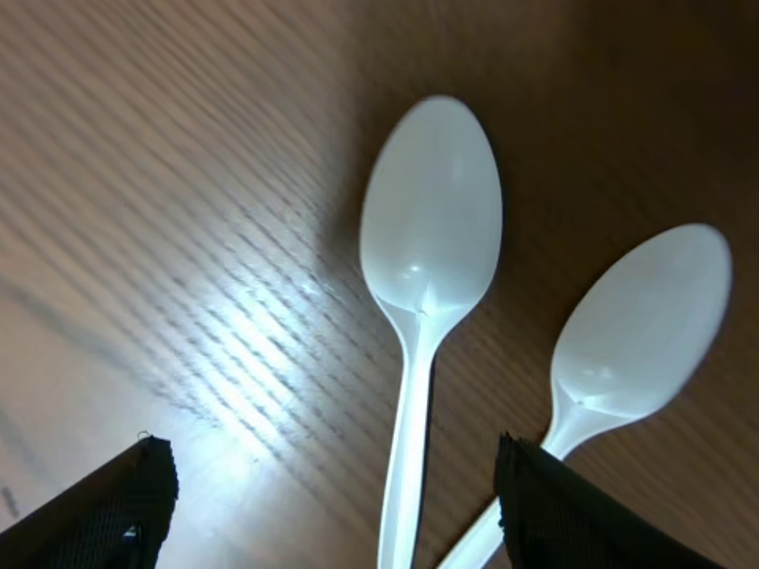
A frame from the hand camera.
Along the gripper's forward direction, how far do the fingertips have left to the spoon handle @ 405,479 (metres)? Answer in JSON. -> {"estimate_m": 0.049}
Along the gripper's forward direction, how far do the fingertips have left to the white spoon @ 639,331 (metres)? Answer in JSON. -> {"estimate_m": 0.050}
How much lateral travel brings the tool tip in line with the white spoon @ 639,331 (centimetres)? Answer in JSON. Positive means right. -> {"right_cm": 8.6}
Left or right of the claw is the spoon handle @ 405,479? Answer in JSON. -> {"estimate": "right"}
